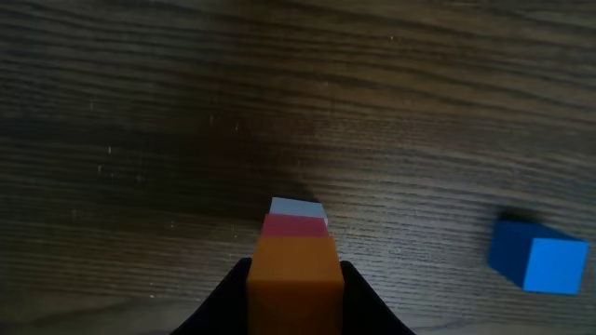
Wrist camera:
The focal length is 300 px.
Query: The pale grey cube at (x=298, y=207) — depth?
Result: About 5.7 inches
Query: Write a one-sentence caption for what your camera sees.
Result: Colourful blocks on a dark wooden surface, with an orange one between the gripper's jaws.
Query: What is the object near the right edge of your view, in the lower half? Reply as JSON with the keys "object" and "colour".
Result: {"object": "cube", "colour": "blue"}
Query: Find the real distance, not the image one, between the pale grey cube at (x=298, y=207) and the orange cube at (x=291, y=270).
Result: About 2.6 inches
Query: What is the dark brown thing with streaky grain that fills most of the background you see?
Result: A wooden surface
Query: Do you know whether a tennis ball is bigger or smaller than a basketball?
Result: A tennis ball is much smaller than a basketball.
